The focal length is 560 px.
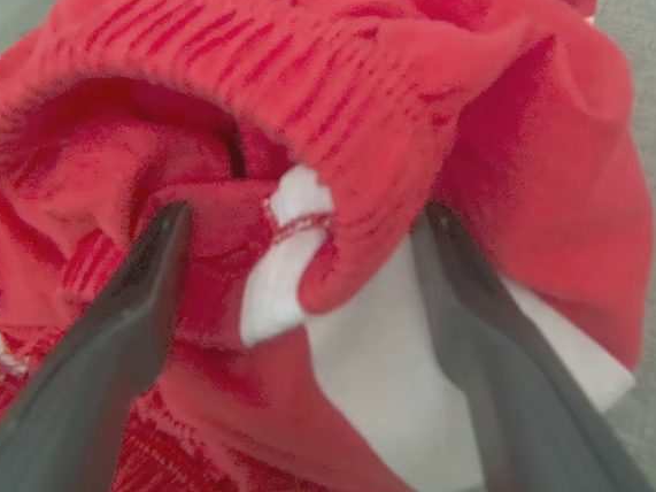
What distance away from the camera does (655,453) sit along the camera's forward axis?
5.17 inches

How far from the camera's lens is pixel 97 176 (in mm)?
95

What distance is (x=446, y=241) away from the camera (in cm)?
9.5

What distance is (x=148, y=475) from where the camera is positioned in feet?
0.362

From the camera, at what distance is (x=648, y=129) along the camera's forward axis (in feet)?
0.571

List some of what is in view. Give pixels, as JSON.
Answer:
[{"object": "bunched red garment", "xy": [365, 31]}]

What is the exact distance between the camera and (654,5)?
204mm
